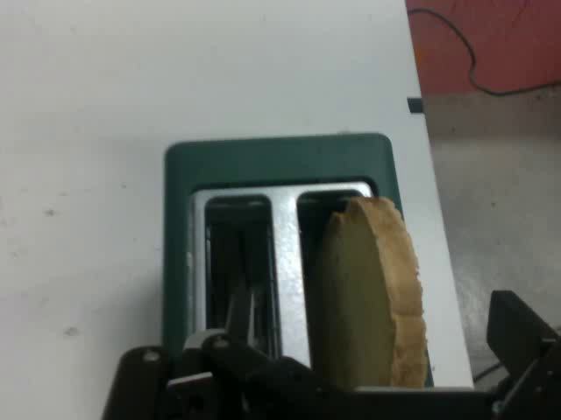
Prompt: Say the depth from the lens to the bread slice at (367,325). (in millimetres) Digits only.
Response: 224

